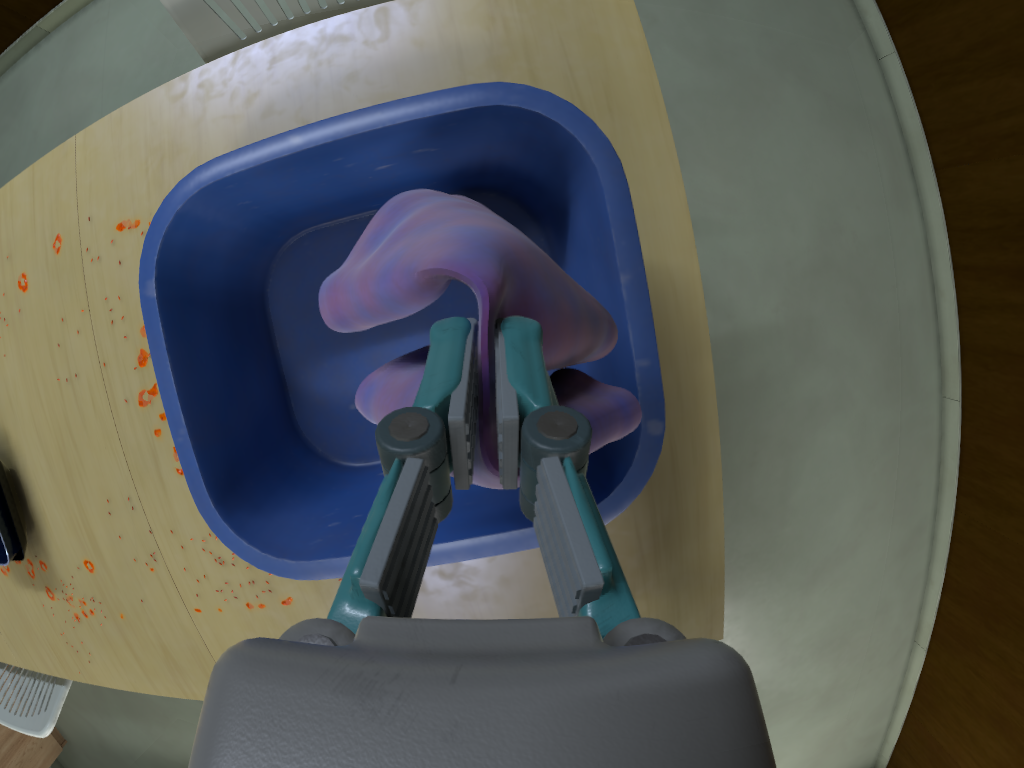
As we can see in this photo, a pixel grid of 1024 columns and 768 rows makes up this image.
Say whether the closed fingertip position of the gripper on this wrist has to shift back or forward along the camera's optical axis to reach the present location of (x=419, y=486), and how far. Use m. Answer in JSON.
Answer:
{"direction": "back", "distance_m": 0.044}

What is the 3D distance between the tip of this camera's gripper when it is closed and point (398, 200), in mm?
133

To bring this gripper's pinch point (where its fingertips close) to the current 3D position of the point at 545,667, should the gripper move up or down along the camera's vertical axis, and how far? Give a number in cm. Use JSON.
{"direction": "down", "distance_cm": 3.4}

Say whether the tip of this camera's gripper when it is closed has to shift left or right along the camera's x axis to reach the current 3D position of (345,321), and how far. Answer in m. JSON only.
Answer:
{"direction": "left", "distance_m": 0.066}

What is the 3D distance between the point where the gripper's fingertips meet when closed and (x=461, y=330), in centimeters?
1.6

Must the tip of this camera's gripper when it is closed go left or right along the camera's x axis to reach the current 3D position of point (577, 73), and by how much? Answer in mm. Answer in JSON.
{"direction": "right", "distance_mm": 71}

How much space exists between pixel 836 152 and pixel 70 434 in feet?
6.081

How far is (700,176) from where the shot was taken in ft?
3.792

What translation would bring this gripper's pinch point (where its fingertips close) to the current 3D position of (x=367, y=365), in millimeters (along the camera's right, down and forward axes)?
(-130, -17, 319)

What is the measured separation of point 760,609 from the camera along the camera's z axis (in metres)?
1.406

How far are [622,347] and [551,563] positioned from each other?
0.833ft

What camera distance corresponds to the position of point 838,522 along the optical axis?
136.4cm

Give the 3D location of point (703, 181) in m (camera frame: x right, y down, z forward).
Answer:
(0.502, -0.531, 1.159)

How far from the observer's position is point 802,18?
3.497 feet

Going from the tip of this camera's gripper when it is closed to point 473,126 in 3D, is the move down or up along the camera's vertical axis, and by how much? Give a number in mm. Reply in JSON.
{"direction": "up", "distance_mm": 177}

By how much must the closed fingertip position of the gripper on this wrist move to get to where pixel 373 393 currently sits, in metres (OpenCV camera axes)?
(-0.057, 0.005, 0.086)

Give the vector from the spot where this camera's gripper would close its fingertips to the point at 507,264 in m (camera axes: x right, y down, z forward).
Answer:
(0.006, -0.036, 0.014)

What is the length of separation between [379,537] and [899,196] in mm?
1802

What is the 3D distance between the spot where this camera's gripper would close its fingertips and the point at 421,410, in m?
0.034

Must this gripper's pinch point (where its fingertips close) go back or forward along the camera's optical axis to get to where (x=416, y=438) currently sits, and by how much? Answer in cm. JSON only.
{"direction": "back", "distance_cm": 3.8}
